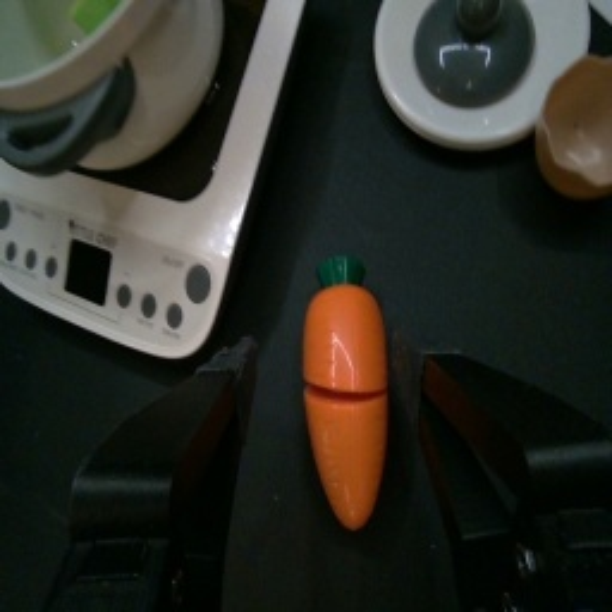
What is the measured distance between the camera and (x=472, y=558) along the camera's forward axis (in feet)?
0.328

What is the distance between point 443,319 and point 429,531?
0.240 ft

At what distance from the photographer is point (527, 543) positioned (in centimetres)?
7.3

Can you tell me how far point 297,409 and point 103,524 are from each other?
126mm

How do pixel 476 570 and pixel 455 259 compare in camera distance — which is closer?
pixel 476 570

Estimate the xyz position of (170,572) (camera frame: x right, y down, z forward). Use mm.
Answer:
(-26, 38, 70)

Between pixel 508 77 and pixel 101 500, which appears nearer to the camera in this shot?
pixel 101 500

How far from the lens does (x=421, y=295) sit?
0.188 metres

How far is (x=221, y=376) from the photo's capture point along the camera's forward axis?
0.360 feet

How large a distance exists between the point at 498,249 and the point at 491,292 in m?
0.018

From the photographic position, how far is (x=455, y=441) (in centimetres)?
11.6

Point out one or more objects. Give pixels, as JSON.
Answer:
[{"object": "white scale", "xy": [144, 204]}, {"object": "carrot", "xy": [347, 419]}, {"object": "dark lid", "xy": [476, 60]}, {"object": "brown cup", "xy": [577, 123]}]

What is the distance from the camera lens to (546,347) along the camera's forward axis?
0.169 meters

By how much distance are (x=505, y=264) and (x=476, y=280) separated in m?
0.015

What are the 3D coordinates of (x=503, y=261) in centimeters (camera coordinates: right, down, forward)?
(9.6, -1.6, 18.3)

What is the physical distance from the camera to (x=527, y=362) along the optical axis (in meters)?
0.169

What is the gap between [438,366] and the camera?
0.351 feet

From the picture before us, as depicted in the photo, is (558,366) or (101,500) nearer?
(101,500)
